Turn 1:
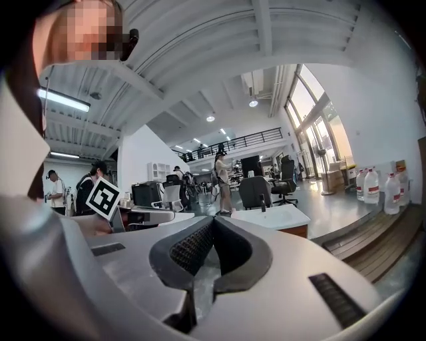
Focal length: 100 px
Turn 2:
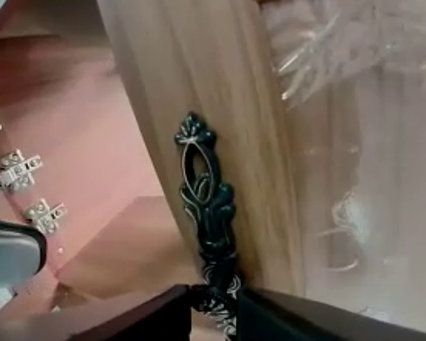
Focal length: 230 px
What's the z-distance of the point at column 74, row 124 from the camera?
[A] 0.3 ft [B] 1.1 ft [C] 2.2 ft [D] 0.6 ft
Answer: B
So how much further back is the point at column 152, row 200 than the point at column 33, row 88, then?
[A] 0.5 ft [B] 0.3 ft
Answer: A
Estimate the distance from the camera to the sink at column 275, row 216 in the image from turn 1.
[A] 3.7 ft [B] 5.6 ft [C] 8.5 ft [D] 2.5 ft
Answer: D
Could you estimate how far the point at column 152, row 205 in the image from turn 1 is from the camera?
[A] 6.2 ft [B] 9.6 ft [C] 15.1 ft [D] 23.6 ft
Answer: A
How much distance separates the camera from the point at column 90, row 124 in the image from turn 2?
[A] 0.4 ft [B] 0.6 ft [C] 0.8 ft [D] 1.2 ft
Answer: D
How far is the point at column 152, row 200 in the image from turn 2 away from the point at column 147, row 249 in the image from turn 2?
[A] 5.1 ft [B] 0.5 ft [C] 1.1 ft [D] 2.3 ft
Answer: B
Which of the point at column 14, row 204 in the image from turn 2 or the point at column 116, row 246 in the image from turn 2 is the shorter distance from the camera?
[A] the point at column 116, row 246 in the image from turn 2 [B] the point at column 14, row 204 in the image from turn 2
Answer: B
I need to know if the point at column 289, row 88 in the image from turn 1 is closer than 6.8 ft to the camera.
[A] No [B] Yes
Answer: A
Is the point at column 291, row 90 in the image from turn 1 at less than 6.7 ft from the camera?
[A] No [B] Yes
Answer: A
